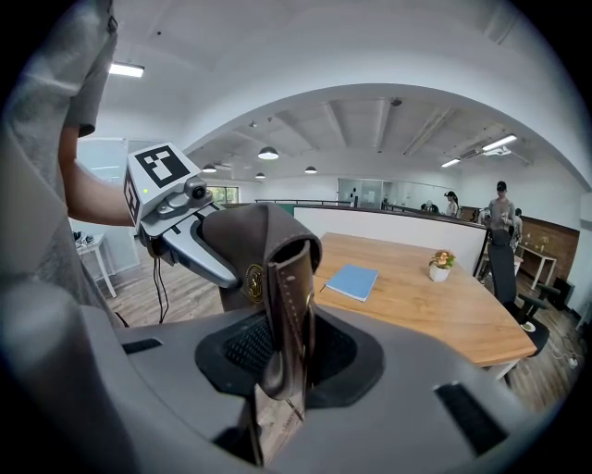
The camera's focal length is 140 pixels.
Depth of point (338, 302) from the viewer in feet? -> approximately 1.3 ft
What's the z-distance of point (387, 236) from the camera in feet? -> approximately 3.5 ft
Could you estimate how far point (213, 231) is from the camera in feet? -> approximately 0.4 ft
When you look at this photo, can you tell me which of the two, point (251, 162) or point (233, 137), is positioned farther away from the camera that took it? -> point (251, 162)
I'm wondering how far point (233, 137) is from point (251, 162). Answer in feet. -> approximately 6.2 ft
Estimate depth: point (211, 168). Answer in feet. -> approximately 14.8 ft
